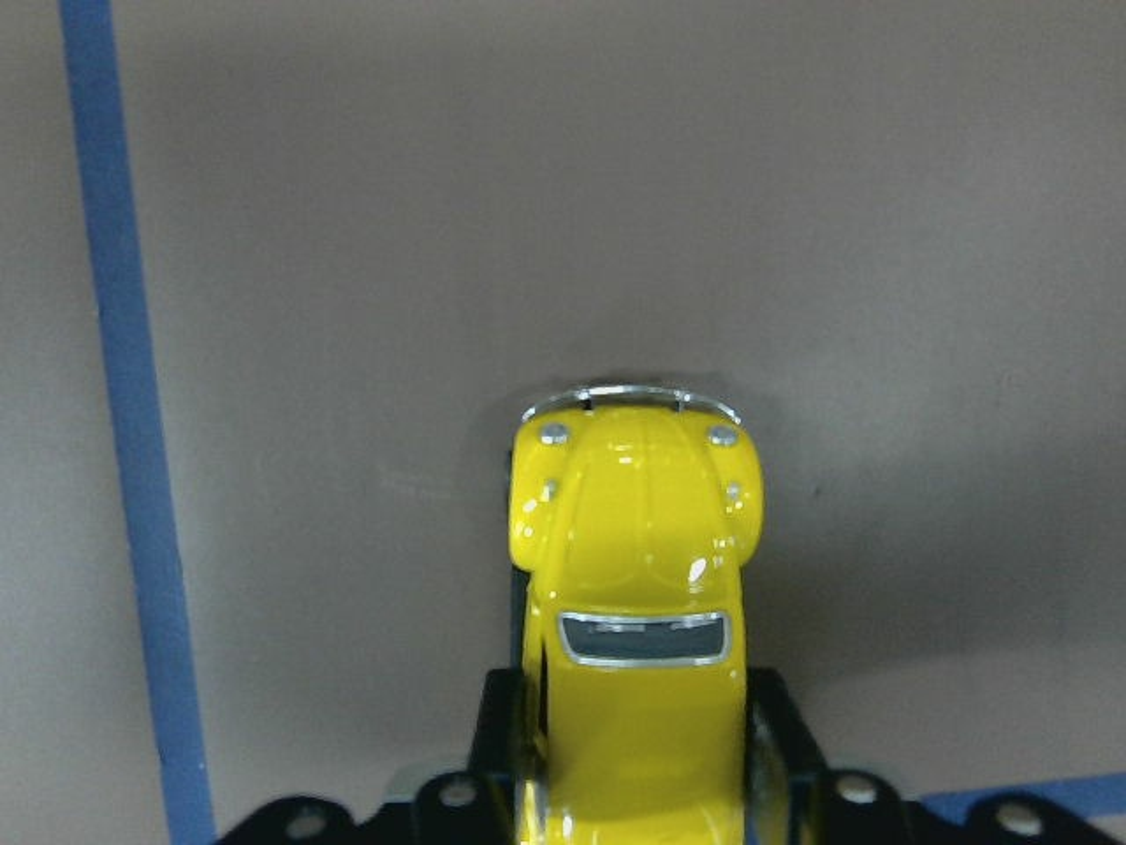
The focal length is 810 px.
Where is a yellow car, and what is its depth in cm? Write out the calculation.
Location: (636, 500)
Edges: (525, 615), (741, 615)
Span in the image = 741 - 525 = 216 px
Physical span: about 3.8 cm
Depth = focal length * physical span / span in the image = 810 * 3.8 / 216 = 14.2 cm
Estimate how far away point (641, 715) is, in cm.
13.7
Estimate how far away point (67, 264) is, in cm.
16.1
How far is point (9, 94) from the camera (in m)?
0.16
